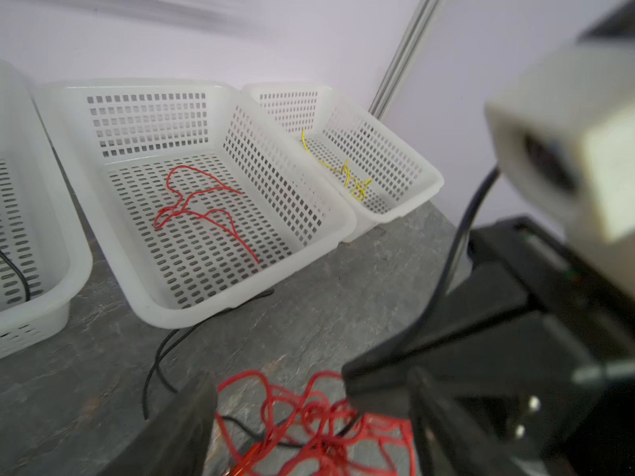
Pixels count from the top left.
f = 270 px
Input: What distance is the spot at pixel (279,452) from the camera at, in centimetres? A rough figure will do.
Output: 26 centimetres.
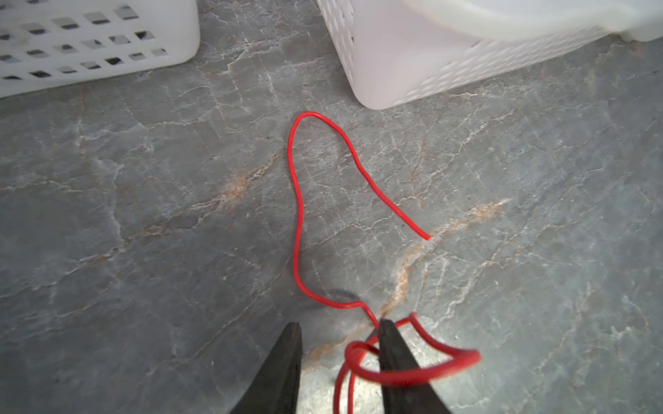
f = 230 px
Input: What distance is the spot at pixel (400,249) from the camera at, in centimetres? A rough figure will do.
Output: 15 centimetres.
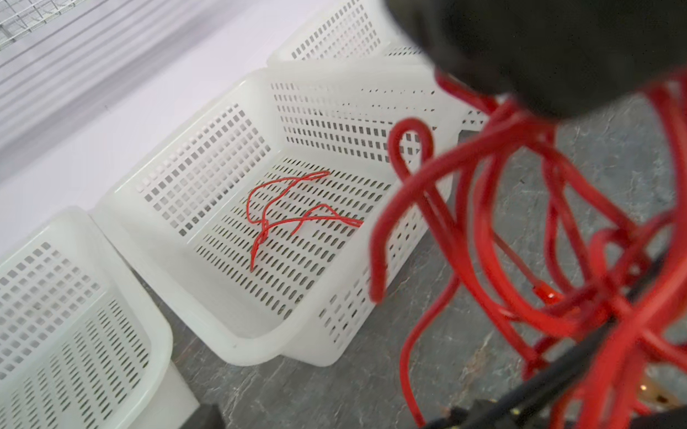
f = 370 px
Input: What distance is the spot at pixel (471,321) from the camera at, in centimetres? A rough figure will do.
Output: 27 centimetres.
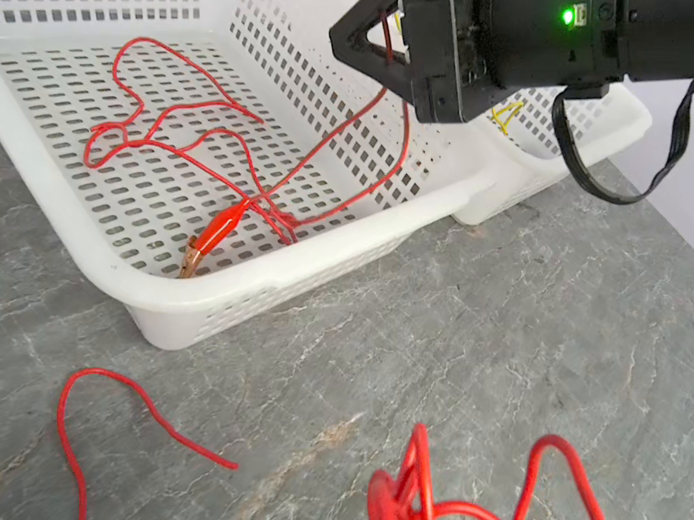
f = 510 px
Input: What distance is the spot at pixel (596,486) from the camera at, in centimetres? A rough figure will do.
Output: 33 centimetres.
